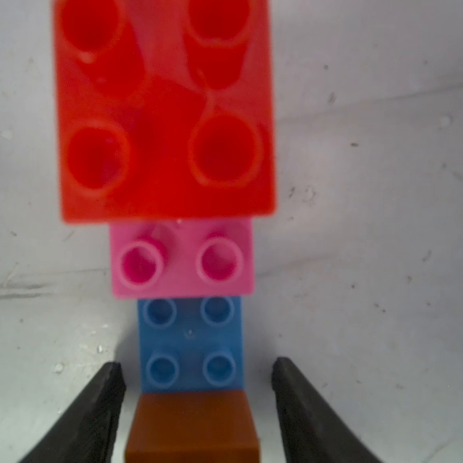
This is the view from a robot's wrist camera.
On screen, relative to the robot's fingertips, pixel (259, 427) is lower.
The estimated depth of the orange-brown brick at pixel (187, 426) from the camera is 6.5 cm.
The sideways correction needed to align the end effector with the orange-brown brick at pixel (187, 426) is 0.2 cm left.
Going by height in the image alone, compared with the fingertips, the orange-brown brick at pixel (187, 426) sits lower.
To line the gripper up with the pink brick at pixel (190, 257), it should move 0.1 cm left and 5.7 cm up.
